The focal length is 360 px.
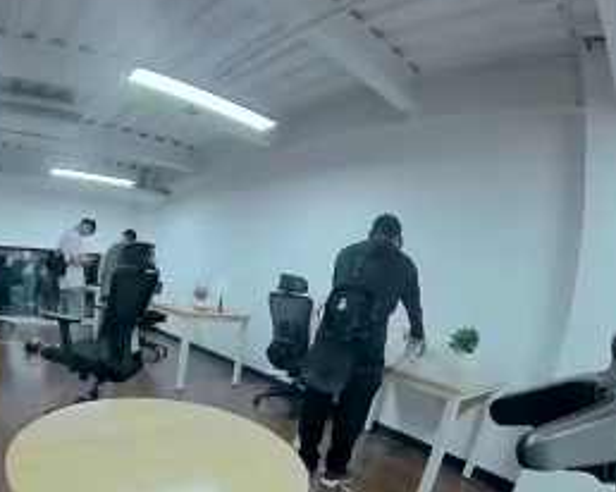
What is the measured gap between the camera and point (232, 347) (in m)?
4.445

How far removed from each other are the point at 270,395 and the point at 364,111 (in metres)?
2.759

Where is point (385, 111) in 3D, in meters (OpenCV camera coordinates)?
(0.691, -1.180, 3.398)

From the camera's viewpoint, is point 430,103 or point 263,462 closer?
point 263,462

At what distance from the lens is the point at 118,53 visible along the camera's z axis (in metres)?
2.924

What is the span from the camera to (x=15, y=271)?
463.9 cm

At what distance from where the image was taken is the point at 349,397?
1921 mm

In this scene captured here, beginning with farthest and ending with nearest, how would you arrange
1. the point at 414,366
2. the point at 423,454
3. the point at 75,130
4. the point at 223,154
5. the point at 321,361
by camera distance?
the point at 223,154 > the point at 75,130 > the point at 423,454 > the point at 414,366 > the point at 321,361

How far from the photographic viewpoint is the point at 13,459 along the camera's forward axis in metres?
0.390

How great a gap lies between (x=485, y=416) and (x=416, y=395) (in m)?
0.590

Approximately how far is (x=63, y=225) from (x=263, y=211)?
3.446 metres

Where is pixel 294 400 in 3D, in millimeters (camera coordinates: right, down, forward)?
(-77, 1495, 3395)

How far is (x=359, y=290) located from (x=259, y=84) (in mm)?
2522

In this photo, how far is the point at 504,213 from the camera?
2.642 m

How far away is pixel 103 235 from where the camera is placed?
5635mm

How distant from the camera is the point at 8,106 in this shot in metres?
2.978

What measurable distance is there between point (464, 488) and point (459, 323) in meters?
1.161

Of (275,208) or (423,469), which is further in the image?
(275,208)

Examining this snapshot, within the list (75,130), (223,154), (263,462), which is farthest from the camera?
(223,154)

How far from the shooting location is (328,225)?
3.676m

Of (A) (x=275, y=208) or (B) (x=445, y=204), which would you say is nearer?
(B) (x=445, y=204)

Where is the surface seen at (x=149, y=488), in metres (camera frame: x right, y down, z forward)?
(-0.236, 0.373, 0.436)

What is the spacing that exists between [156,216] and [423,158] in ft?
15.568
